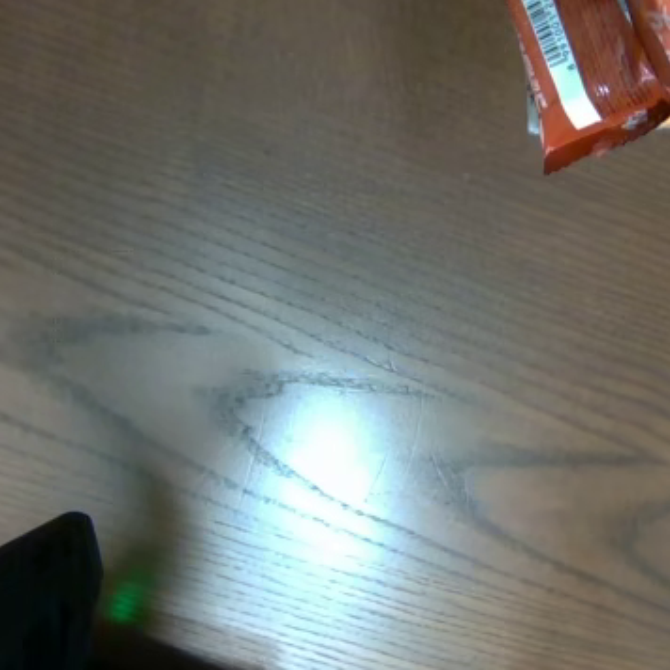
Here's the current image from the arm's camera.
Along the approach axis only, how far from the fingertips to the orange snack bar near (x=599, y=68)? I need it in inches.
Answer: Looks like 5.5 in.
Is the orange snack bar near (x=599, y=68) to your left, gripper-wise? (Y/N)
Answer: N
